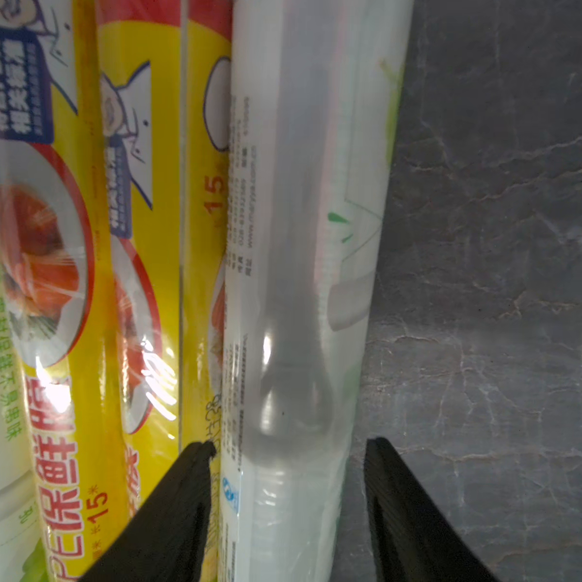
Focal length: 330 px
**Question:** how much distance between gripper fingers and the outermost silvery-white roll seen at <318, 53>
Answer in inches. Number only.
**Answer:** 4.0

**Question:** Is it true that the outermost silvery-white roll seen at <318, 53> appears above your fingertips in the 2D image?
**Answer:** yes

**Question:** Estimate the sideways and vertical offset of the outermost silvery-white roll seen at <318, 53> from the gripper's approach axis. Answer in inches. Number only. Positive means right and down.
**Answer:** (0.3, -3.9)

